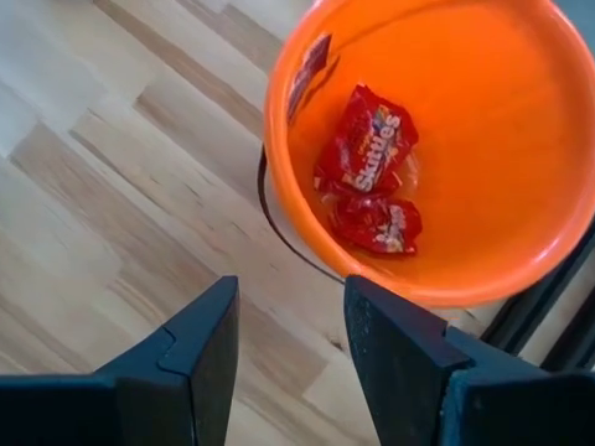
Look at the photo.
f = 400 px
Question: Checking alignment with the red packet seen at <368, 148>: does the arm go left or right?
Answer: right

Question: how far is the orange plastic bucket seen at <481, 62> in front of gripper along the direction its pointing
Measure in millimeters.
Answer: approx. 151 millimeters

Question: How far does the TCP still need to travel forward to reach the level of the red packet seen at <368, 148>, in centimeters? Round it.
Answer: approx. 20 centimeters

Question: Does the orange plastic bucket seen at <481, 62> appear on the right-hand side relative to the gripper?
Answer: yes

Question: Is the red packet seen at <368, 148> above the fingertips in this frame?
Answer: yes

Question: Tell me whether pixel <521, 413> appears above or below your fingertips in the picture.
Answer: below

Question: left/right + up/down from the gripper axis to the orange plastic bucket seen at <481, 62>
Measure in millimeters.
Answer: right 116 millimeters / up 62 millimeters

